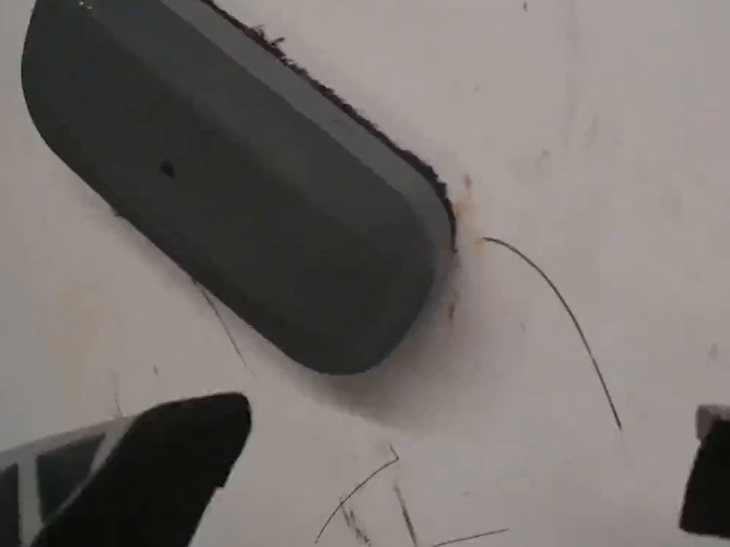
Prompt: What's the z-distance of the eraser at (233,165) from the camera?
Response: Approx. 16.2 cm.

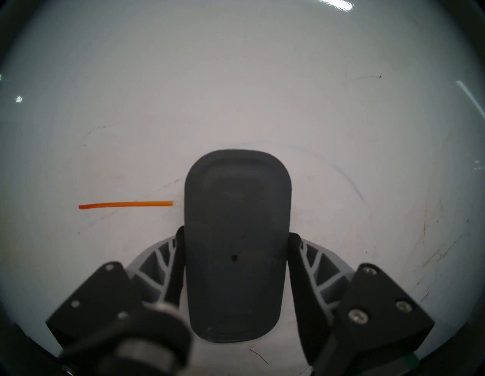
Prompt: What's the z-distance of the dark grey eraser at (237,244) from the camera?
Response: Approx. 9.8 cm.

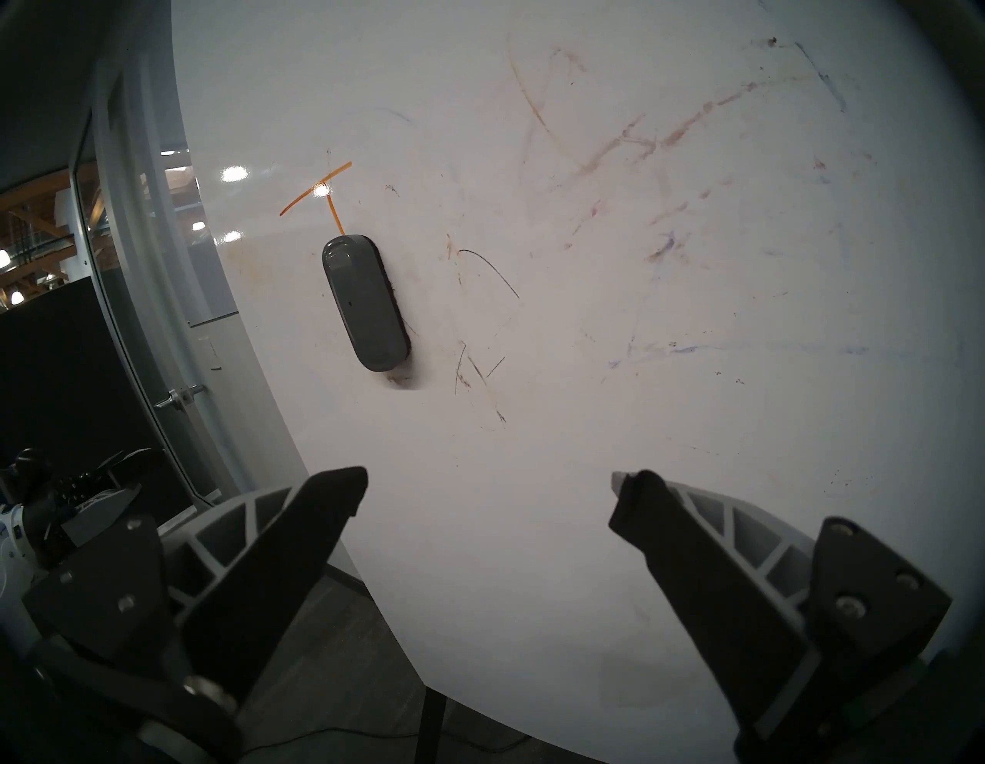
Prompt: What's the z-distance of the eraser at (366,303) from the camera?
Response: Approx. 32.2 cm.

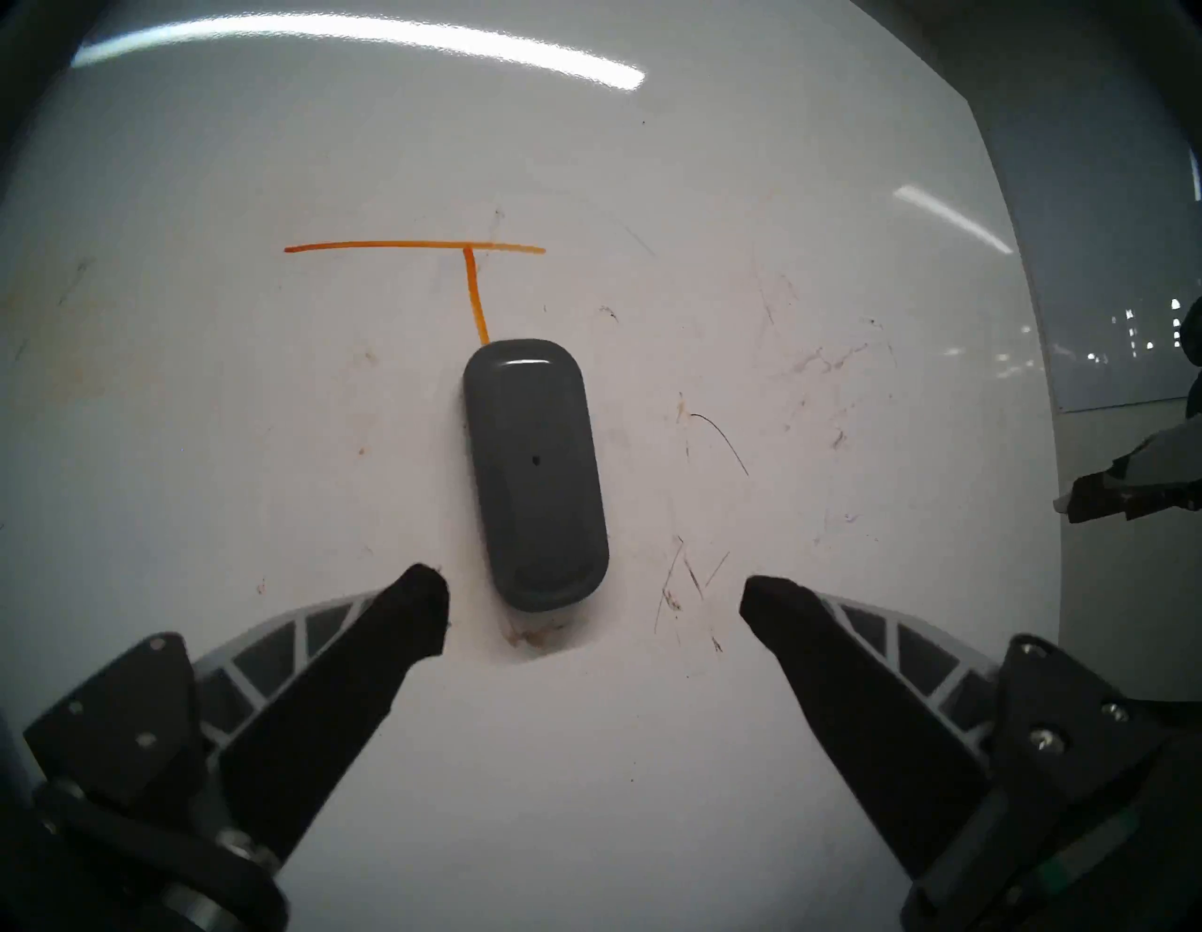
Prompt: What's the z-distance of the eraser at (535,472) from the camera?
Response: Approx. 20.4 cm.

